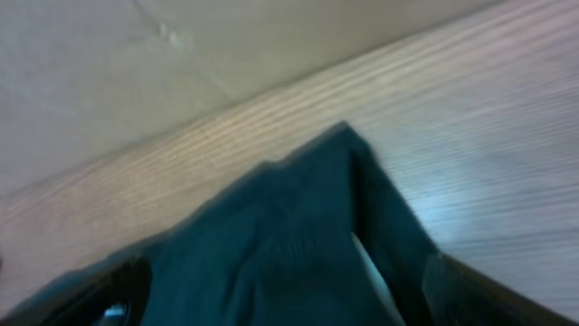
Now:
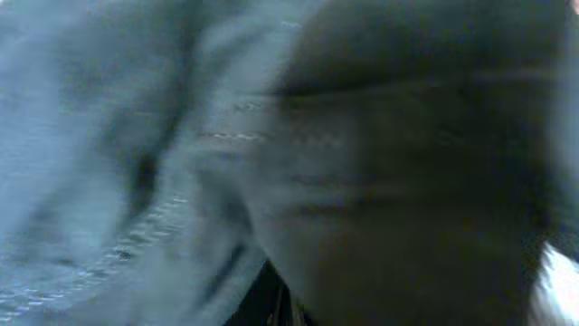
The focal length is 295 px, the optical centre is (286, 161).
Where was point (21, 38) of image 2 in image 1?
[193, 212]
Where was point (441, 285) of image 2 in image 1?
out of view
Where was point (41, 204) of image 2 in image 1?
[195, 296]
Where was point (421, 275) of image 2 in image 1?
out of view
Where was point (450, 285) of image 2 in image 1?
out of view
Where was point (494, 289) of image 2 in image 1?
out of view
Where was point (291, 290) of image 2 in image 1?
on the gripper
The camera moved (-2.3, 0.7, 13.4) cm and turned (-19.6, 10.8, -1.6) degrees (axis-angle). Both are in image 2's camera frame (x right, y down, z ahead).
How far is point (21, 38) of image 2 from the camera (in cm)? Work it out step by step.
Match in image 1: (193, 212)
Lens distortion: small
Without the rotation = (193, 212) rotated by (19.6, -10.8, 1.6) degrees = (126, 106)
Shift in x = 126 − 21 = 105 px
Pixels from centre = 126 − 286 = -160 px
Depth = (focal length × move right − pixels from centre × move ahead) / shift = (295 × (-2.3) − (-160) × 13.4) / 105 = (-678.5 − (-2144)) / 105 = 1465.5 / 105 = 14.0 cm
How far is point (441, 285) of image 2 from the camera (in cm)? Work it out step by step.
Match in image 1: out of view, so can't triangulate
Depth by eye ≈ 9.2 cm
